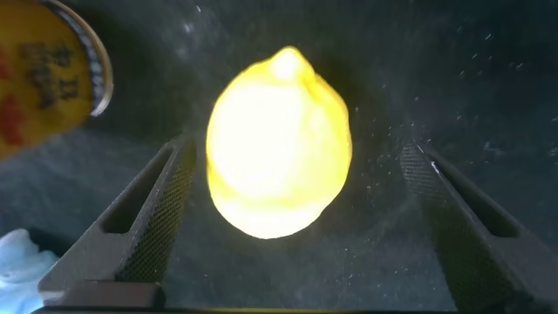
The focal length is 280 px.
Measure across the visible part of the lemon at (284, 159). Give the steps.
Actual span ≈ 6.0 cm
Endpoints: (222, 91), (326, 205)
Apparent span = √((326 - 222)² + (205 - 91)²) = 154 px
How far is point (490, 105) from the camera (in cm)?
14.1
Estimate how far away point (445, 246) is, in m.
0.093
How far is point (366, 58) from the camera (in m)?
0.136
